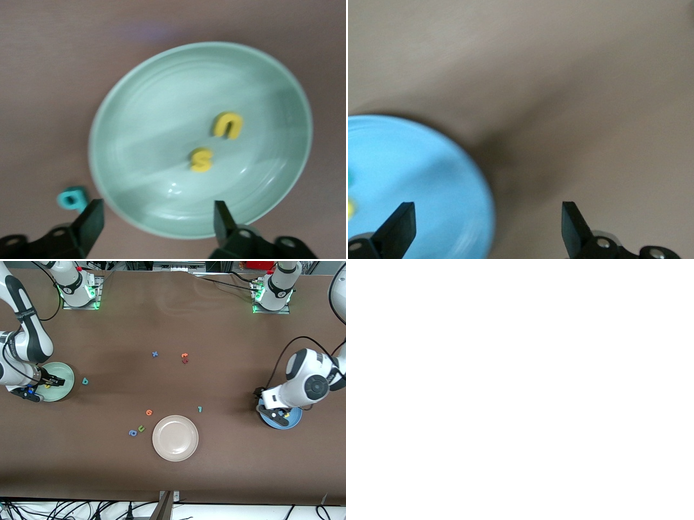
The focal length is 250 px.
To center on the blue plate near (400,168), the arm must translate left.
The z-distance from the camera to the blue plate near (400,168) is 8.9 inches.
